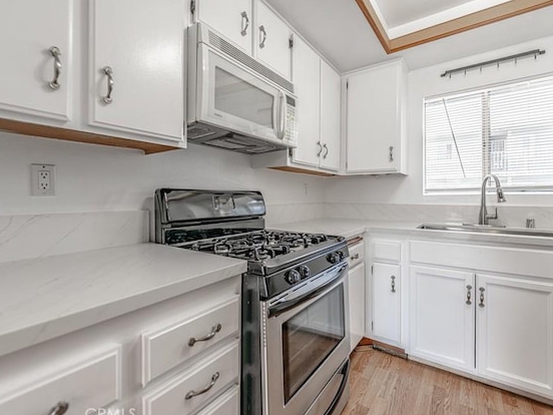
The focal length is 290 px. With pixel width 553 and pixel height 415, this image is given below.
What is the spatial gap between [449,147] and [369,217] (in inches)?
35.4

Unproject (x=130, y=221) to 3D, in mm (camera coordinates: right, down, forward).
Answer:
(-677, 63, 1346)

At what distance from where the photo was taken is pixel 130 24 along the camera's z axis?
101 cm

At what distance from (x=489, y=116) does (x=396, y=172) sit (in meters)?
0.84

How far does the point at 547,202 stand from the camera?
6.85ft

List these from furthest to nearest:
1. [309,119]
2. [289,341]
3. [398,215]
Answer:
[398,215], [309,119], [289,341]

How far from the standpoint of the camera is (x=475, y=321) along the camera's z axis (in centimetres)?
179

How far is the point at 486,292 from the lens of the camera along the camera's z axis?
1.75 m

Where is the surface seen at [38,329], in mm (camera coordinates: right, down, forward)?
(-451, 231, 548)

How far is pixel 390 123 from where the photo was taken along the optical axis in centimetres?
242

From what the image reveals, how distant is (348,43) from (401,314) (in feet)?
6.56

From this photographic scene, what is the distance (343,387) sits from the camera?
1.59 meters

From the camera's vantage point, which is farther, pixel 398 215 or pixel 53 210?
pixel 398 215

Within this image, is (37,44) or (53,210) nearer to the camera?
(37,44)

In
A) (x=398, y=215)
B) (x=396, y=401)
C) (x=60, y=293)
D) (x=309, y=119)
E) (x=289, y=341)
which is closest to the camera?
(x=60, y=293)

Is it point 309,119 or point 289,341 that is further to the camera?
point 309,119

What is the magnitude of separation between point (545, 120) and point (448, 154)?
0.64 m

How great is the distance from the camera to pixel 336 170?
2553mm

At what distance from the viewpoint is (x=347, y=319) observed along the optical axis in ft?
5.53

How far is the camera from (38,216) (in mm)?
1063

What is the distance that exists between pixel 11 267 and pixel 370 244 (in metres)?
2.01

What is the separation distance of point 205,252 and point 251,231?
0.64 meters

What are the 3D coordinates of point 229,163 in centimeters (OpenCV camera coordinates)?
(-31, -29, 190)
